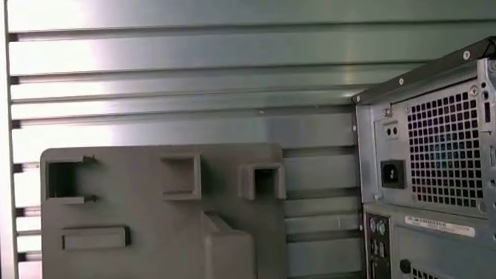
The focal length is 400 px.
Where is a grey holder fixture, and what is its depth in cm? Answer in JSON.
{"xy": [155, 225], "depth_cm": 35.1}
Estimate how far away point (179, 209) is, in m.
0.35
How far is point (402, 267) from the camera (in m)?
0.30
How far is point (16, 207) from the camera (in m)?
0.35
